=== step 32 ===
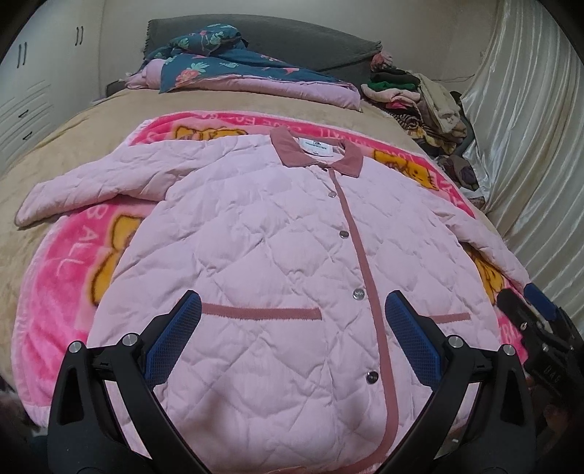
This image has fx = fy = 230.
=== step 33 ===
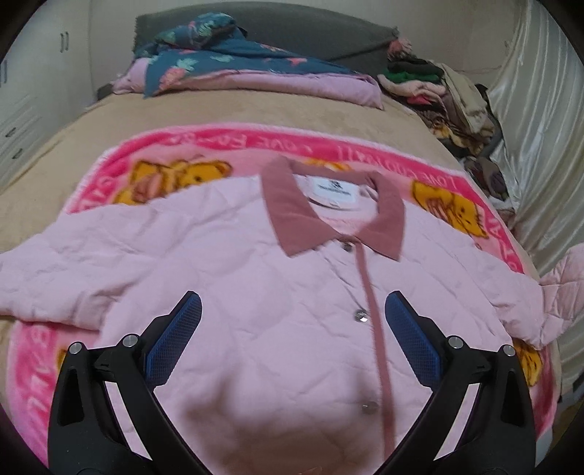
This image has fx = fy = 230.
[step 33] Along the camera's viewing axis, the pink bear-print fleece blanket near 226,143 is 453 mm out.
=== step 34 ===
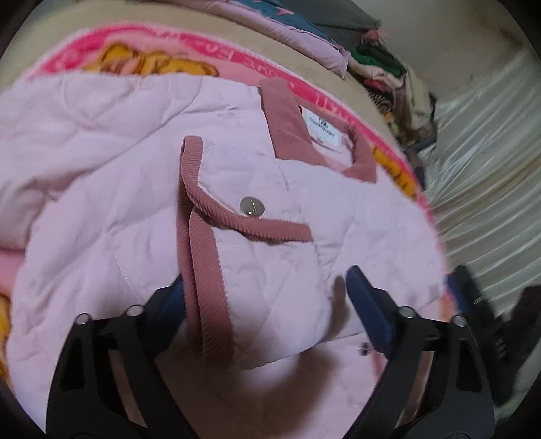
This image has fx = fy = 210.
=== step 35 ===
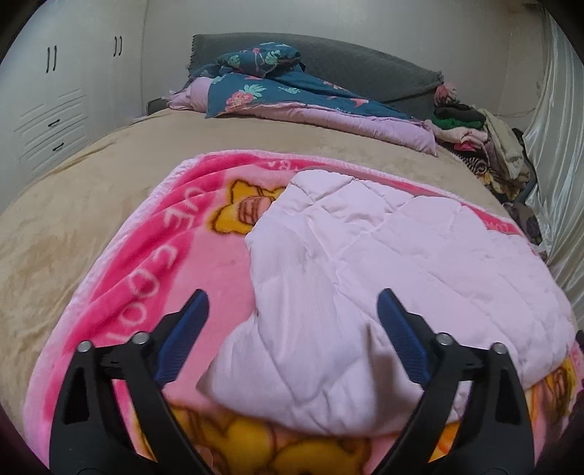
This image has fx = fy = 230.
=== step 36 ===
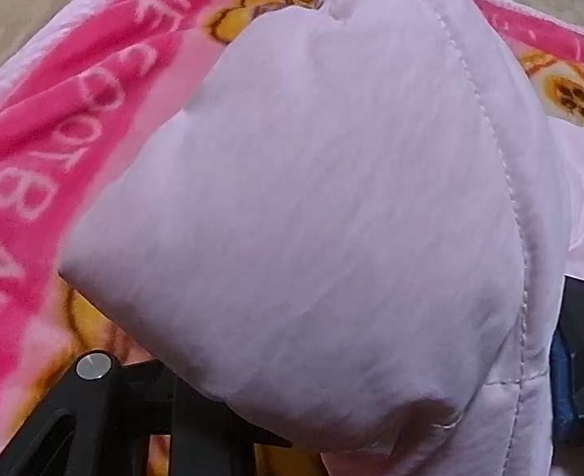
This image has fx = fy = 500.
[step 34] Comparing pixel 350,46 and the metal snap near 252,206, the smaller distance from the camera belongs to the metal snap near 252,206.
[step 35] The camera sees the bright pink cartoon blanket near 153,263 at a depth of 234 mm.
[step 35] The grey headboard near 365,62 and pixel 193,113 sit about 1366 mm from each other.
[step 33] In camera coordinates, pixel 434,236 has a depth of 316 mm.
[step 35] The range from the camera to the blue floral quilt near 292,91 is 968 mm.
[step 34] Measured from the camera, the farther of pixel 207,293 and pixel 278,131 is pixel 278,131.
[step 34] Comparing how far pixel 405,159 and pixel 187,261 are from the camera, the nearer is pixel 187,261.
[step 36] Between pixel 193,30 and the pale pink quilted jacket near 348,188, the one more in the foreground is the pale pink quilted jacket near 348,188.
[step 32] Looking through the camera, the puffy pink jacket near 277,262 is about 257 mm away.
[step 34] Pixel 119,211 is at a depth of 102 mm.
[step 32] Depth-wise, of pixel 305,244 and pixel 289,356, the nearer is pixel 289,356.
